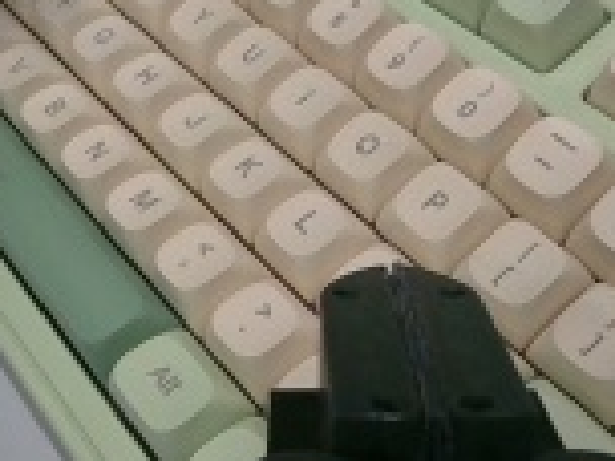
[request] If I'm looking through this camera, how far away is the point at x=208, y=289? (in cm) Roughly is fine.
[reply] about 16 centimeters
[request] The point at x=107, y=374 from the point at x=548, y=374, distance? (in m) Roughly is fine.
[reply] about 0.08 meters
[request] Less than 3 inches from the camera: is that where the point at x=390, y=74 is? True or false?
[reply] false
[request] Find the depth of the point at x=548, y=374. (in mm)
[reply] about 137 millimeters
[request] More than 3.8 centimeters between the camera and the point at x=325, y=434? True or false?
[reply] true
